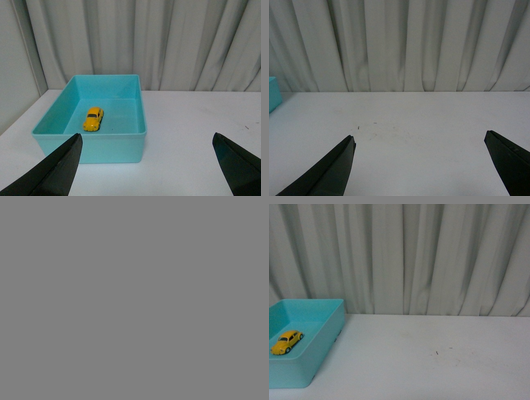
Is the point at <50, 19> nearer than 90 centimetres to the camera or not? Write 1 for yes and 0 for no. 1
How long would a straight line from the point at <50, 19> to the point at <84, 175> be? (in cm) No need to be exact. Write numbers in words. Fifty centimetres
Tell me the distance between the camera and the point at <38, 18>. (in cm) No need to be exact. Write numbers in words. Fifty-two centimetres
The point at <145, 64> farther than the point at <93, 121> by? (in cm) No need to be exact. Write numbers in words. Fifteen centimetres
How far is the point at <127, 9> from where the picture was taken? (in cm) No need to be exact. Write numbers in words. Fifty-two centimetres
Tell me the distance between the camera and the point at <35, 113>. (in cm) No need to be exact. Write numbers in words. Fifty-eight centimetres
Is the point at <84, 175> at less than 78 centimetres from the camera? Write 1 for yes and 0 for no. 1
